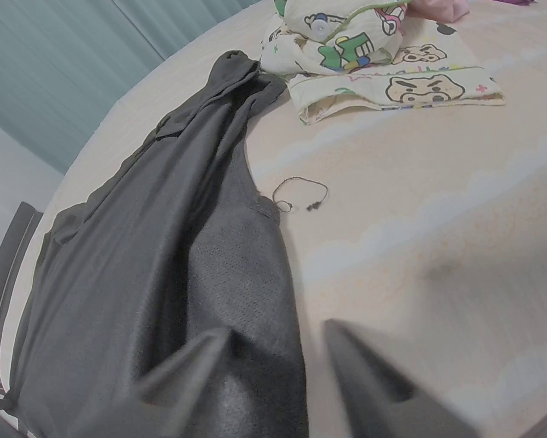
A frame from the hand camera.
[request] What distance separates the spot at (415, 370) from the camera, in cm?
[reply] 6.3
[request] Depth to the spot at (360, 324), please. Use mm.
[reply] 80
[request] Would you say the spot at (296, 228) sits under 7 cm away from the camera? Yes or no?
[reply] No.
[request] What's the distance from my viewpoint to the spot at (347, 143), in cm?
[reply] 12.7
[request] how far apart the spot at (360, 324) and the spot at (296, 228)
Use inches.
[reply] 2.2
